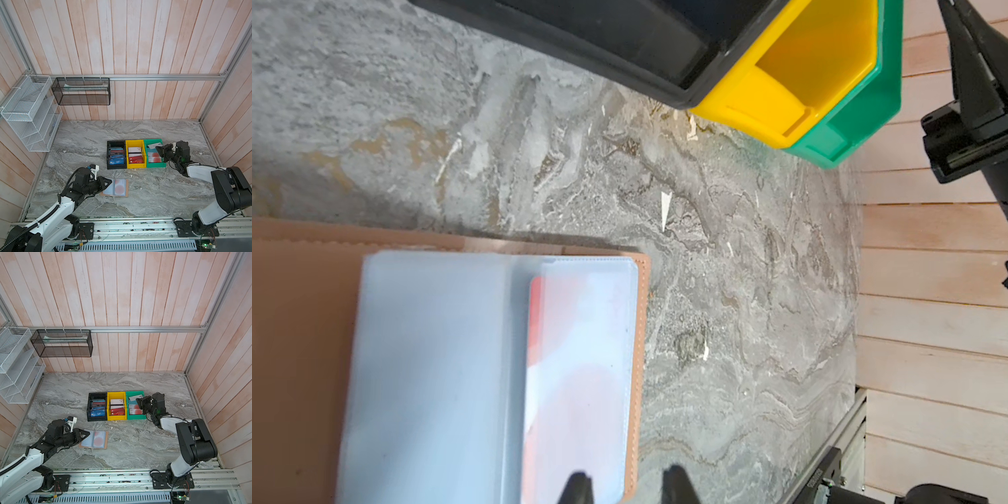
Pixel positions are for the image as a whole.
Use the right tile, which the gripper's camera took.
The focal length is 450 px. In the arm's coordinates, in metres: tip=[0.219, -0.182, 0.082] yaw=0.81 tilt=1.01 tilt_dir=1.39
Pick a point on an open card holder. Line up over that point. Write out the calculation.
Open card holder: at (275, 379)
Where the gripper would land: (483, 429)
Error right in the picture ≈ -0.044 m
Error up in the picture ≈ 0.020 m
Picture right, in the arm's axes = (cos(yaw), sin(yaw)) = (cos(0.81), sin(0.81)) = (0.689, 0.724)
Picture up, in the arm's axes = (-sin(yaw), cos(yaw)) = (-0.724, 0.689)
Move = error right × picture right + error up × picture up = -0.044 × (0.689, 0.724) + 0.020 × (-0.724, 0.689) = (-0.045, -0.018) m
New position = tip + move = (0.219, -0.182) + (-0.045, -0.018) = (0.174, -0.200) m
Length of the move = √((-0.045)² + (-0.018)²) = 0.048 m
Lined up already (within 0.02 m)? 0.048 ≥ 0.02, so no
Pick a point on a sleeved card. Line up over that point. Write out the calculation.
Sleeved card: at (574, 392)
Where the gripper would land: (483, 429)
Error right in the picture ≈ 0.044 m
Error up in the picture ≈ -0.004 m
Picture right, in the arm's axes = (cos(yaw), sin(yaw)) = (cos(0.81), sin(0.81)) = (0.689, 0.724)
Picture up, in the arm's axes = (-sin(yaw), cos(yaw)) = (-0.724, 0.689)
Move = error right × picture right + error up × picture up = 0.044 × (0.689, 0.724) + (-0.004) × (-0.724, 0.689) = (0.033, 0.029) m
New position = tip + move = (0.219, -0.182) + (0.033, 0.029) = (0.252, -0.153) m
Length of the move = √(0.033² + 0.029²) = 0.044 m
Lined up already (within 0.02 m)? 0.044 ≥ 0.02, so no
